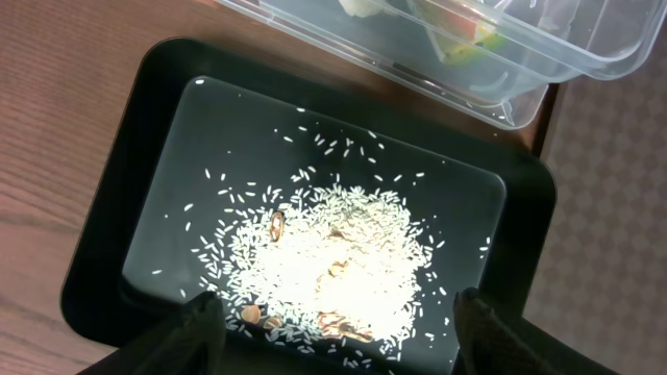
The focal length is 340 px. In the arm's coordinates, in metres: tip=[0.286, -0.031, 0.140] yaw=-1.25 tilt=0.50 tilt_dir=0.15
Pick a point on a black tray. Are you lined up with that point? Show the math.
Black tray: at (483, 197)
Spot straight below the gripper: (314, 243)
Error right in the picture ≈ 0.125 m
Error up in the picture ≈ 0.034 m
Picture right, in the arm's axes = (cos(yaw), sin(yaw)) = (cos(-1.25), sin(-1.25)) = (0.315, -0.949)
Picture up, in the arm's axes = (-sin(yaw), cos(yaw)) = (0.949, 0.315)
Move = error right × picture right + error up × picture up = 0.125 × (0.315, -0.949) + 0.034 × (0.949, 0.315) = (0.072, -0.108) m
Goal = tip + move = (0.286, -0.031) + (0.072, -0.108) = (0.358, -0.139) m
Distance to move = √(0.072² + (-0.108)²) = 0.130 m
Lined up (within 0.02 m)? 0.130 ≥ 0.02, so no
